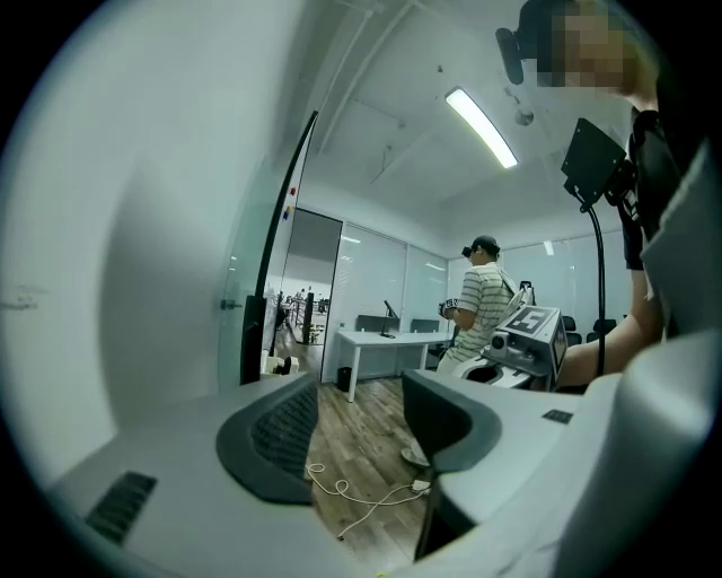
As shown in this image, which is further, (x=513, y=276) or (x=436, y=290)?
(x=436, y=290)

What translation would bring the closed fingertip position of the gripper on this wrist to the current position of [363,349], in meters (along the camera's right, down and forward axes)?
(0.023, 0.817, 2.246)

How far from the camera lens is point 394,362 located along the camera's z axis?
8.379 ft

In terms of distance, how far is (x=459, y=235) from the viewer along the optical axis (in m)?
2.871

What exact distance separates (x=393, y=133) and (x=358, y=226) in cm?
143.1

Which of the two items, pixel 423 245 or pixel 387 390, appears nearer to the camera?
pixel 387 390

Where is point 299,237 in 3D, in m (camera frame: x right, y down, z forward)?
(-0.838, -0.691, 2.171)

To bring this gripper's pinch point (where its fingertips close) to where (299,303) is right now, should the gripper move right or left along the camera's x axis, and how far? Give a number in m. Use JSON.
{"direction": "left", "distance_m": 0.815}

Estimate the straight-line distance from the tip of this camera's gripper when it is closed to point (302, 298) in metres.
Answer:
2.183

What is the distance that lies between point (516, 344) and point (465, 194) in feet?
11.805

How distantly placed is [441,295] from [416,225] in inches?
53.62

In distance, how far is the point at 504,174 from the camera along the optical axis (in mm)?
1993

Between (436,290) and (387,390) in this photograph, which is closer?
(387,390)

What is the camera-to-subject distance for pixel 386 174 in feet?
7.616

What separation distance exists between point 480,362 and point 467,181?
325.3 centimetres

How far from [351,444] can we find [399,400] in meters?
0.928

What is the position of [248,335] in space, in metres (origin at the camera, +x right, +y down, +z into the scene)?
(-0.208, 0.087, 0.274)

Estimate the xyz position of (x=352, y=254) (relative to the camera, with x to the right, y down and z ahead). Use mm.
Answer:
(-129, -484, 2374)

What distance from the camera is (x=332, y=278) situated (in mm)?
2277

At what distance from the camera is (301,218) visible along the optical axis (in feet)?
7.143

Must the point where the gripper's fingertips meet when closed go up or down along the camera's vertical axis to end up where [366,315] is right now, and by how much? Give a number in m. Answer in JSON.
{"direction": "down", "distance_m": 0.328}

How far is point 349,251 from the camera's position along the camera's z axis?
2.356 metres

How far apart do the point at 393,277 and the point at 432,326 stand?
3.879ft

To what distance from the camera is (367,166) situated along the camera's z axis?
241.8cm

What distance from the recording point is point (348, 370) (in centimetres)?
205.2
